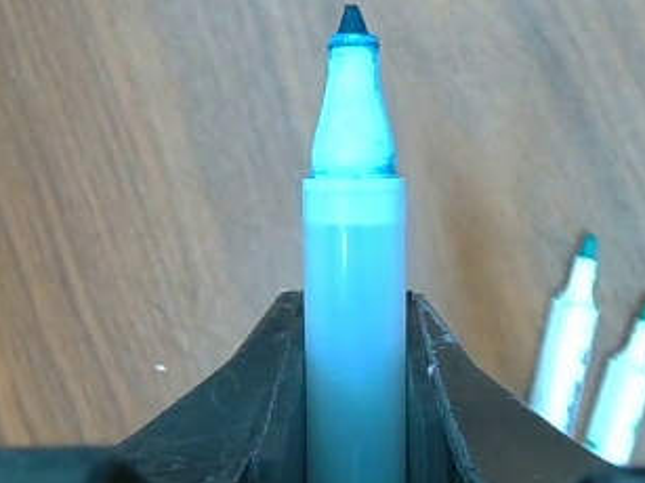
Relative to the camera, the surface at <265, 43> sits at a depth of 9.7 in.
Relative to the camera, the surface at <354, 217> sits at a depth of 4.3 in.
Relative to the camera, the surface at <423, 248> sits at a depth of 9.5 in.
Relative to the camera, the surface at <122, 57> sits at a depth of 10.1 in.
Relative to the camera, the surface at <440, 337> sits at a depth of 4.7 in.
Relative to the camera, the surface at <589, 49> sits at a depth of 8.9 in.
